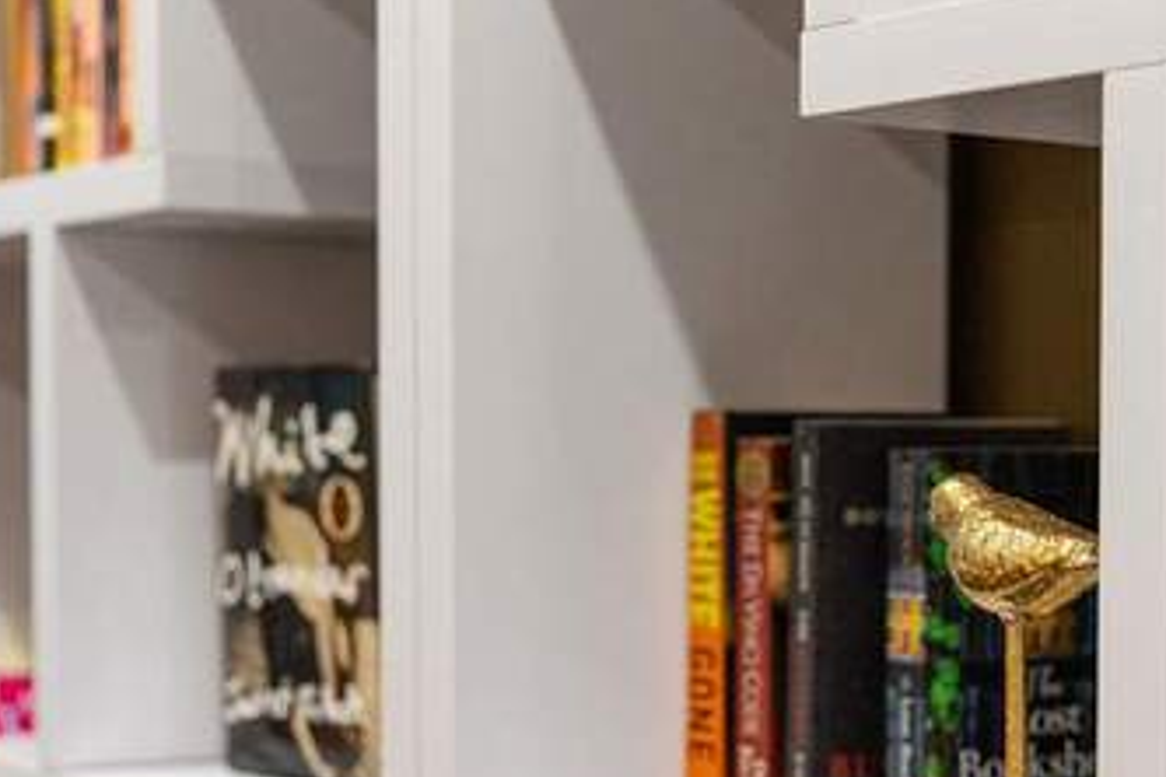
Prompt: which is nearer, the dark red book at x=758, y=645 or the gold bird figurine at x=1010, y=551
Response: the gold bird figurine

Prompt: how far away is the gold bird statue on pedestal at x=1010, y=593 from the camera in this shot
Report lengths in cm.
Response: about 137 cm

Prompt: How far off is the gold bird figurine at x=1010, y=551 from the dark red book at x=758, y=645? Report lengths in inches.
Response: about 11 in

